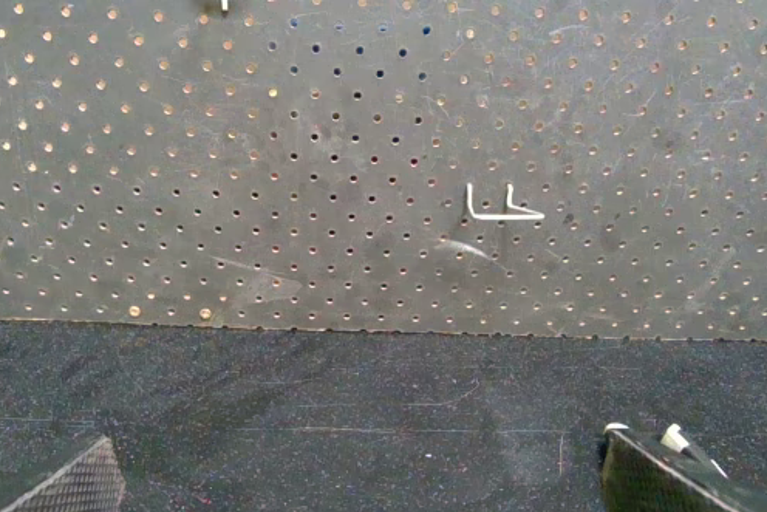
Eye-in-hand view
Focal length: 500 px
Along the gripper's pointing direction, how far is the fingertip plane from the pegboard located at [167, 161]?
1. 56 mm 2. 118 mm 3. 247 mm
3

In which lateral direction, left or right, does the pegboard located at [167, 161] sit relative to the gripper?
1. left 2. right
1

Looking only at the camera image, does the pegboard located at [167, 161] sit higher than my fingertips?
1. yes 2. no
1

